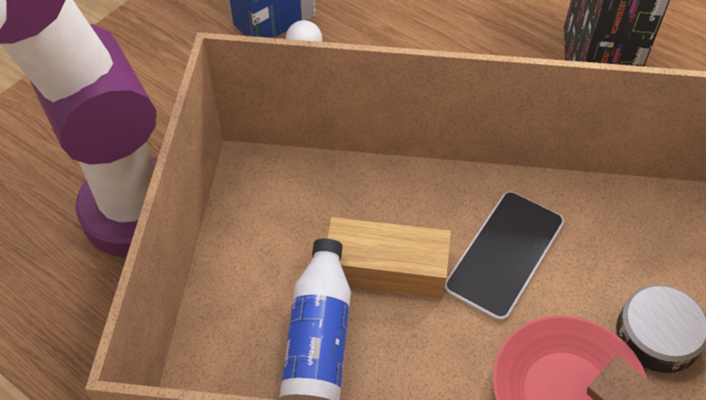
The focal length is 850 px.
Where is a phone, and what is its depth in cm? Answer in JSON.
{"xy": [504, 256], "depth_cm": 91.3}
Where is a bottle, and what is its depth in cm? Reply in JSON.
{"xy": [317, 327], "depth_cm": 79.4}
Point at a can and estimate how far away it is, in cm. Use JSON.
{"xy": [663, 328], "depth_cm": 83.2}
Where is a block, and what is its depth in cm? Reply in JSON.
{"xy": [392, 256], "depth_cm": 87.4}
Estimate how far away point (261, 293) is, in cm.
89.7
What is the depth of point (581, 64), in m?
0.86
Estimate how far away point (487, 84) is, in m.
0.89
